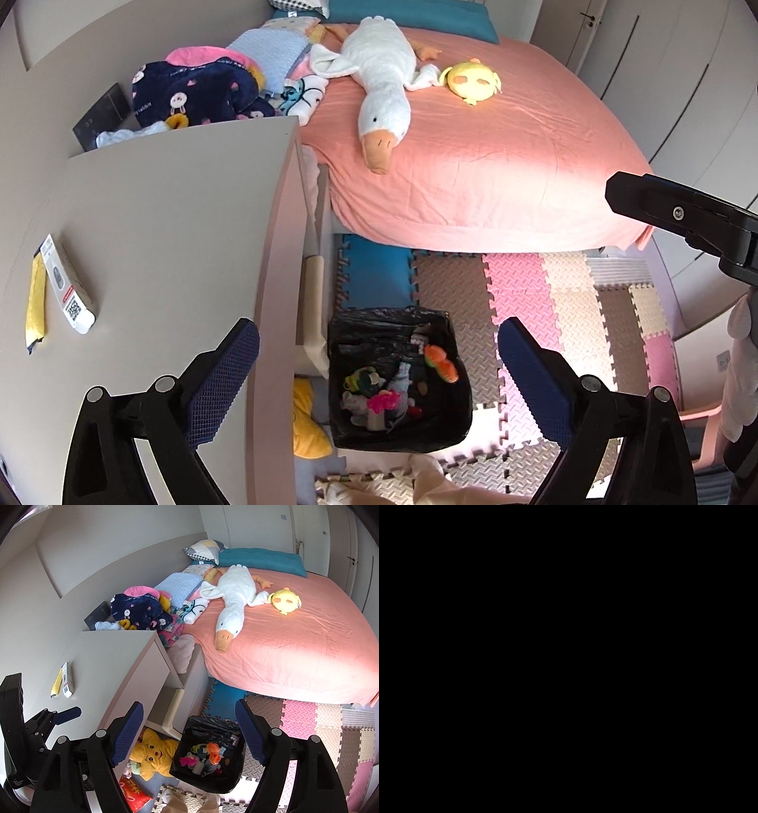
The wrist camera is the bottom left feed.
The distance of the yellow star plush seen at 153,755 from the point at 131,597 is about 36 inches.
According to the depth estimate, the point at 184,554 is 56 inches from the camera.
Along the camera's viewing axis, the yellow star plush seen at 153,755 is 29 inches out.
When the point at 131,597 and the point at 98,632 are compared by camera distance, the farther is the point at 131,597.
